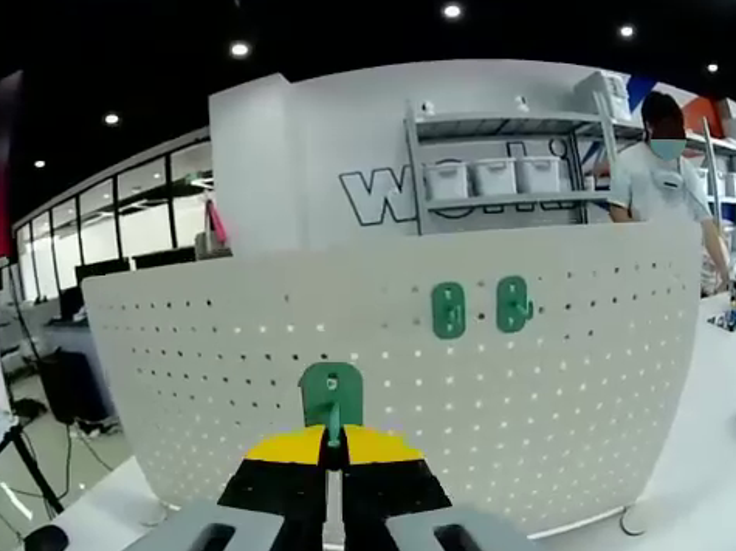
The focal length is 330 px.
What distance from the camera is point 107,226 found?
350.4cm

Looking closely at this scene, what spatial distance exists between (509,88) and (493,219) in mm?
1197

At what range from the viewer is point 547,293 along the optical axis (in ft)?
0.767

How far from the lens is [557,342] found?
0.239 m

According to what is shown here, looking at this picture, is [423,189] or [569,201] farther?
[569,201]

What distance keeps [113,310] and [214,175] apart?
259.1cm

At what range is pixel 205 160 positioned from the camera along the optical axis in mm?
3181

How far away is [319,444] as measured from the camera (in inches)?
3.59

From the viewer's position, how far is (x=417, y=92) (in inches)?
95.71

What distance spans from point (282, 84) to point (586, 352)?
2.903m

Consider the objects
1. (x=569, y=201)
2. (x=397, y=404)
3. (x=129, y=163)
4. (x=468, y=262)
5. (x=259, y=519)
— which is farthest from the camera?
(x=129, y=163)

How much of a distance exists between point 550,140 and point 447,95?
0.983 meters

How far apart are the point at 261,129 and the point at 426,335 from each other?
2660 mm

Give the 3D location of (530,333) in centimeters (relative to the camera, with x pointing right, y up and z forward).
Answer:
(13.3, -4.7, 24.1)

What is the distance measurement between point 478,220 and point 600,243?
95.37 inches

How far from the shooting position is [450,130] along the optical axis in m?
2.167

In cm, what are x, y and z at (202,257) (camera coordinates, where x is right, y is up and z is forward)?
(-136.0, 14.8, 245.4)

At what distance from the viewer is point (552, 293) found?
0.766 ft

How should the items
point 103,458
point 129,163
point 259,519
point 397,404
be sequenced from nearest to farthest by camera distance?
1. point 259,519
2. point 397,404
3. point 103,458
4. point 129,163

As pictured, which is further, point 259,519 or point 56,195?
point 56,195

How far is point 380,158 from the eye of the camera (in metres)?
2.550

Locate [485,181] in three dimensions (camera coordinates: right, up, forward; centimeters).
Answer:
(78.3, 60.8, 199.8)

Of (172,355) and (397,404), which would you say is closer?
(397,404)
